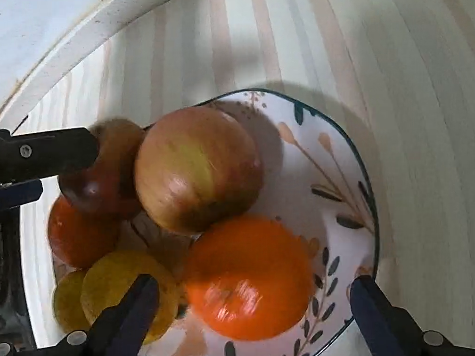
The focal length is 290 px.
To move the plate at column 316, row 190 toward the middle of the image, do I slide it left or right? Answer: Left.
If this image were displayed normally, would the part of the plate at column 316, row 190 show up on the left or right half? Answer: Right.
